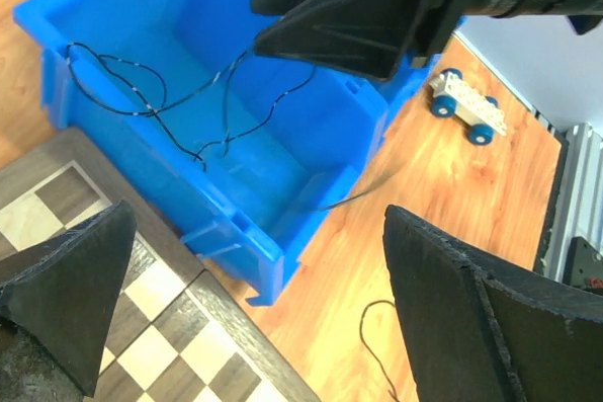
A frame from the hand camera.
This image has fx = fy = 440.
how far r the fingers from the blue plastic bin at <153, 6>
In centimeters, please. 26.7
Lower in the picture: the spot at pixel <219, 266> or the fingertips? the spot at pixel <219, 266>
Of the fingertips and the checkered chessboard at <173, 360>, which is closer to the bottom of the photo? the checkered chessboard at <173, 360>
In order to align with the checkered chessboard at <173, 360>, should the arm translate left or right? left
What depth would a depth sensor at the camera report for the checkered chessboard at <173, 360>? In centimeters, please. 29.7
